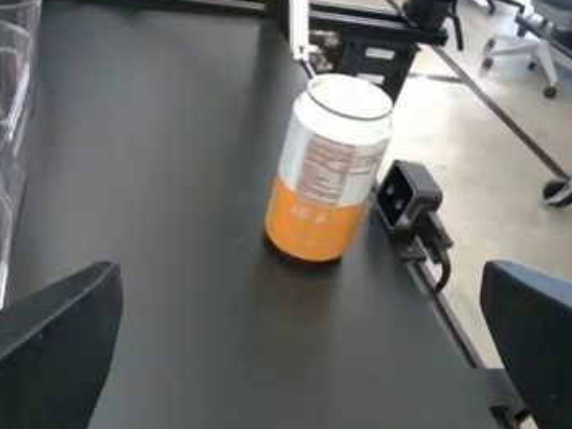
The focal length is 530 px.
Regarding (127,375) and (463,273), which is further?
(463,273)

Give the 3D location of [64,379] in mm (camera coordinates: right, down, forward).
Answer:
(-35, 26, 81)

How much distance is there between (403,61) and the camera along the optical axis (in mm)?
843

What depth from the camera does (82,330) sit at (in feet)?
0.284

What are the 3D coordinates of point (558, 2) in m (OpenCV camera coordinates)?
(1.612, -1.260, 3.168)

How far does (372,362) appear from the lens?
0.330 meters

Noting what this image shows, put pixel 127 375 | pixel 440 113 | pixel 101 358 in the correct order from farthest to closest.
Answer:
pixel 440 113 > pixel 127 375 > pixel 101 358

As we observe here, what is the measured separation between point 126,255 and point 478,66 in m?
3.369

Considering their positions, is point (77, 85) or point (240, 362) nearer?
point (240, 362)

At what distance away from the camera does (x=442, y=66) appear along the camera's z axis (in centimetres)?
316.4

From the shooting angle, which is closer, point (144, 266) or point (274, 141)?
point (144, 266)

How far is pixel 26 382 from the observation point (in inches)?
2.75

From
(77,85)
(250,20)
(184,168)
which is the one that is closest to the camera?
(184,168)

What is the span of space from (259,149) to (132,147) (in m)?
0.114

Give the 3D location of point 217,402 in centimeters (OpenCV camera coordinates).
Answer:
(-3.7, 10.1, 28.5)

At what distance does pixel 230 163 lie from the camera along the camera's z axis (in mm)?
454

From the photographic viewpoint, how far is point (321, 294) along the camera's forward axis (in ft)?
1.189

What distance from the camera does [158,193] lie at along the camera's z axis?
0.403 m

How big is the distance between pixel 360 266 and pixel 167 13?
0.461m

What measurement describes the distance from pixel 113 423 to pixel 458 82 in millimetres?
3081

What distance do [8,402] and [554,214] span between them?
7.871ft

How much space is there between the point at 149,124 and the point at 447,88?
2.723 m

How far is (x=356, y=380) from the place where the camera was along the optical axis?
1.040 ft
